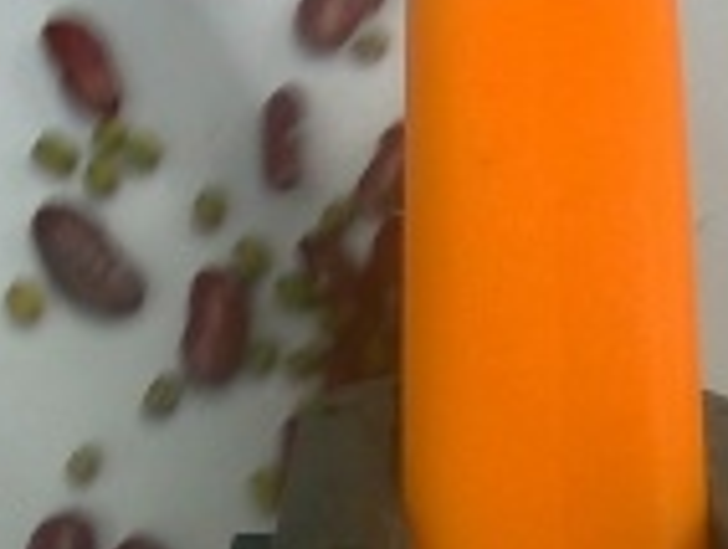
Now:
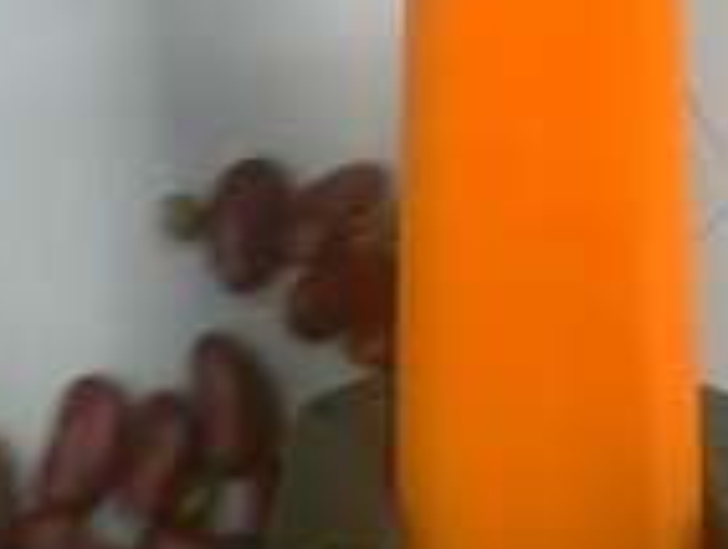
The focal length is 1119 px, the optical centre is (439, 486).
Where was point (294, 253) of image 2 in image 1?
out of view
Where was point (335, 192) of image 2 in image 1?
out of view
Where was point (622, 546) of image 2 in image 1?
moved
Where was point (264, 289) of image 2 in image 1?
out of view
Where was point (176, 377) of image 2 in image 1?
out of view
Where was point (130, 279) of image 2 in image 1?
out of view
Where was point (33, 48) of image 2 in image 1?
out of view
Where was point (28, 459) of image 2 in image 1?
out of view
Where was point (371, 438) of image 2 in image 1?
on the gripper
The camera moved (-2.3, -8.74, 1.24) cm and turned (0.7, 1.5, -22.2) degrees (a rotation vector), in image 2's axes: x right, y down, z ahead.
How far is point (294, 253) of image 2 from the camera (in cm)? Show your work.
Same point in image 1: out of view, so can't triangulate
Depth: about 13.6 cm
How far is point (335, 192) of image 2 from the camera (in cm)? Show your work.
Same point in image 1: out of view, so can't triangulate
Depth: about 13.9 cm
